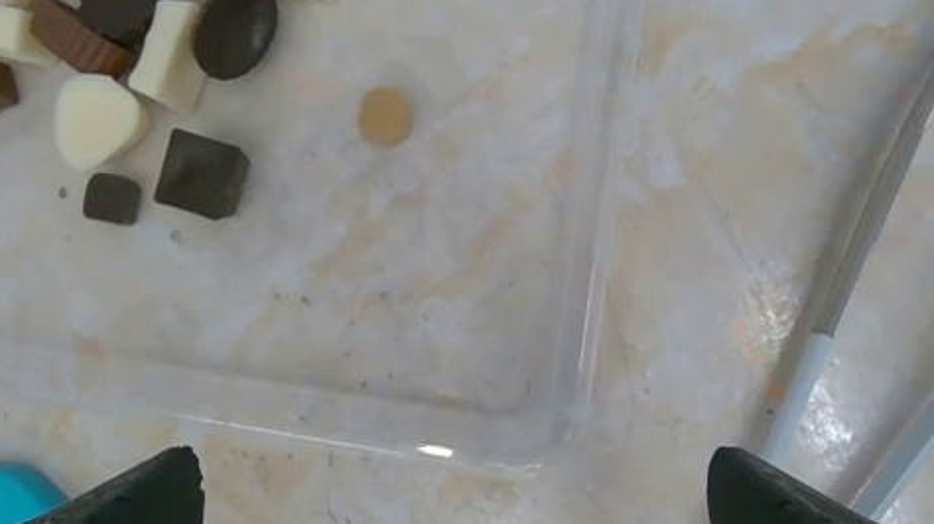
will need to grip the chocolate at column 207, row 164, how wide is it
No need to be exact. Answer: approximately 3 cm
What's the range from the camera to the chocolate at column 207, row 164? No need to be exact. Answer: approximately 30 cm
